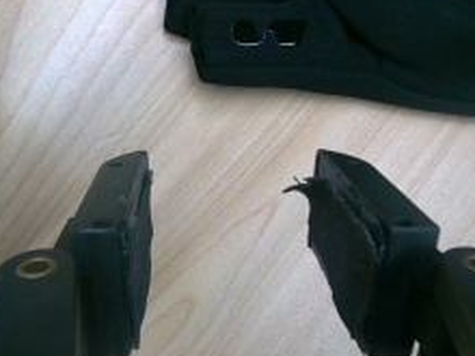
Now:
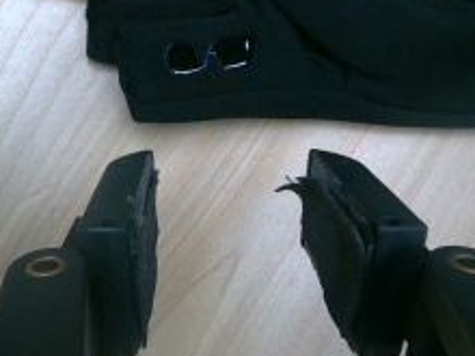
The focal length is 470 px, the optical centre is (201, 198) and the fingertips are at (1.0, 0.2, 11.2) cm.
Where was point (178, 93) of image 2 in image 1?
[239, 61]
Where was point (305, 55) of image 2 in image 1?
[347, 41]
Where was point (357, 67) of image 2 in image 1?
[390, 55]
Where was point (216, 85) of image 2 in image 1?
[271, 58]
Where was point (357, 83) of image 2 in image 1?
[389, 68]
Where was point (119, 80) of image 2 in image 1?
[190, 48]
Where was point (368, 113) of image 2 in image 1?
[396, 95]
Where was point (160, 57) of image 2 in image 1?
[227, 30]
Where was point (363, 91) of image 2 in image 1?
[394, 76]
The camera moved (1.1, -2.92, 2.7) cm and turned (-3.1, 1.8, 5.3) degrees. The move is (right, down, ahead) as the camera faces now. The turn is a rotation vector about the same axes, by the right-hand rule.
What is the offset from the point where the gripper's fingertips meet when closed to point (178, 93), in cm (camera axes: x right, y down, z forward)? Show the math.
Same point in image 1: (239, 61)
Lens distortion: small
Without the rotation = (239, 61) rotated by (3.1, -1.8, -5.3) degrees = (211, 31)
Shift in y = 31 − 93 = -62 px
Pixels from centre = 31 − 198 = -167 px
Depth = (focal length × move down − pixels from centre × move ahead) ÷ shift = (470 × (-2.92) − (-167) × 2.7) ÷ (-62) = (-1372.4 − (-450.9)) ÷ (-62) = -921.5 ÷ (-62) = 14.9 cm
Right of the camera = (x − centre x) × depth ÷ focal length = (178 − 201) × 14.9 ÷ 470 = -0.7 cm
Down from the camera = (y − centre y) × depth ÷ focal length = (93 − 198) × 14.9 ÷ 470 = -3.3 cm
Offset = (right, down, depth) − fingertips = (-0.7, -3.3, 14.9) − (1.0, 0.2, 11.2) = (-1.7, -3.5, 3.7) cm
Between the fingers? no
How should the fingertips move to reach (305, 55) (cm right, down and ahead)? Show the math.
Same point in image 1: (347, 41)
Lens distortion: small
Without the rotation = (347, 41) rotated by (3.1, -1.8, -5.3) degrees = (317, 1)
Shift in y = 1 − 55 = -54 px
Pixels from centre = 1 − 198 = -197 px
Depth = (focal length × move down − pixels from centre × move ahead) ÷ shift = (470 × (-2.92) − (-197) × 2.7) ÷ (-54) = (-1372.4 − (-531.9)) ÷ (-54) = -840.5 ÷ (-54) = 15.6 cm
Right of the camera = (x − centre x) × depth ÷ focal length = (305 − 201) × 15.6 ÷ 470 = 3.5 cm
Down from the camera = (y − centre y) × depth ÷ focal length = (55 − 198) × 15.6 ÷ 470 = -4.7 cm
Offset = (right, down, depth) − fingertips = (3.5, -4.7, 15.6) − (1.0, 0.2, 11.2) = (2.5, -4.9, 4.4) cm
Between the fingers? no
